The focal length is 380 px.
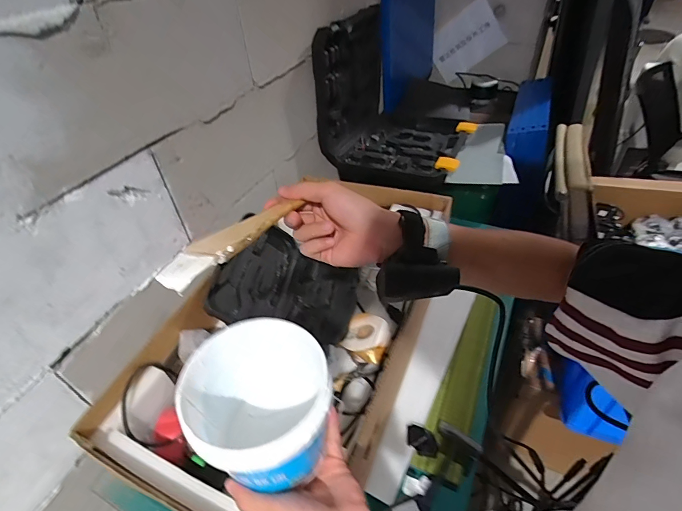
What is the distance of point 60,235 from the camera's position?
0.523 meters

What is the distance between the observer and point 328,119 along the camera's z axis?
3.612 ft

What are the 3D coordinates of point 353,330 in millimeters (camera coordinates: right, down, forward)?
(24, 152, 769)

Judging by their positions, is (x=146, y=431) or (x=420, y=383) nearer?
(x=146, y=431)

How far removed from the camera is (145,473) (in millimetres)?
501

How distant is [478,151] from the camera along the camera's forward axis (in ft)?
3.939

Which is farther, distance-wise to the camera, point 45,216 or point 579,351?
point 45,216

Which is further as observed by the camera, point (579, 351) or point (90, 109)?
point (90, 109)

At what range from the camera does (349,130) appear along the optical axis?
1212 mm

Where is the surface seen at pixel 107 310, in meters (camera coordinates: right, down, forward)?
(-0.376, 0.089, 0.611)

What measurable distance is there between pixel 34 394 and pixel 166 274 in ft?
1.393

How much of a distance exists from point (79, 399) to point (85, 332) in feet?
0.365

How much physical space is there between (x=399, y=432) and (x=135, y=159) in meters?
0.633

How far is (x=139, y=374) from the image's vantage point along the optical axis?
0.594 meters

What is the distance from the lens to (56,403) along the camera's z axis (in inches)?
22.37

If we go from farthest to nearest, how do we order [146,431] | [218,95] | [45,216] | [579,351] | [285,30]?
[285,30]
[218,95]
[146,431]
[45,216]
[579,351]

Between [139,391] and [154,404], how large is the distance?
0.126 ft

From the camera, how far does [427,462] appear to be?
0.645 m

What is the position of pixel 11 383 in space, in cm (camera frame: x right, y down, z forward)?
(-44.2, 17.2, 50.7)

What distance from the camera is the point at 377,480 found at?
622mm

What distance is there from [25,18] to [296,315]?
56.4 centimetres

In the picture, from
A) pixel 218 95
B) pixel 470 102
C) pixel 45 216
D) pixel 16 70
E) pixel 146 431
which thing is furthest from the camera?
pixel 470 102

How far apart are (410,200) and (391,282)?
23.09 inches
